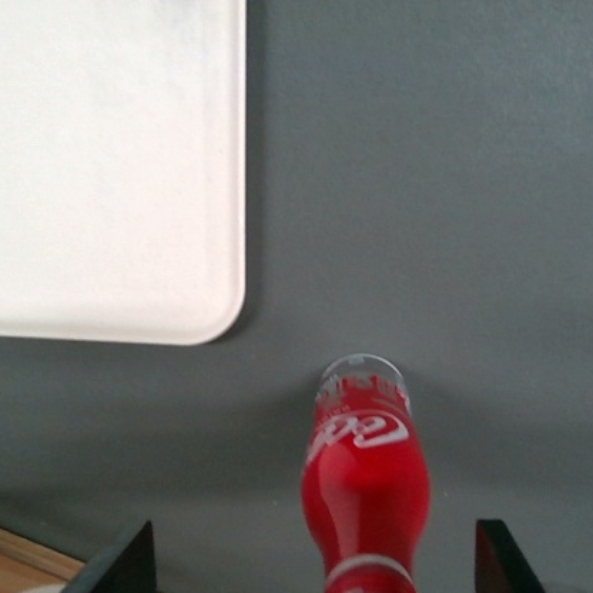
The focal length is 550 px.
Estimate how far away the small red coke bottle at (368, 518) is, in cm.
19.7
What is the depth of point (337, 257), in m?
0.296
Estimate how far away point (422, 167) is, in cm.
28.5
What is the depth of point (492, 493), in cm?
33.2
